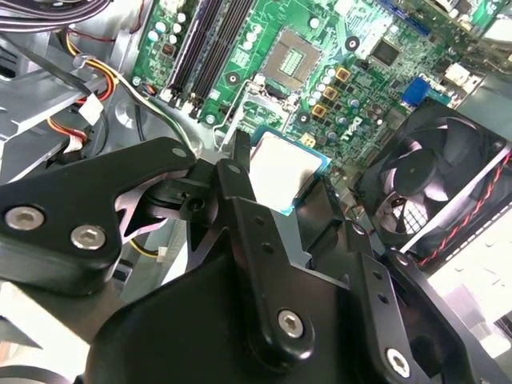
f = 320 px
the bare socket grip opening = 3.9 centimetres
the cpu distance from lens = 14.8 centimetres
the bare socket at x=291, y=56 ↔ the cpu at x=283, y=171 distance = 16.2 centimetres
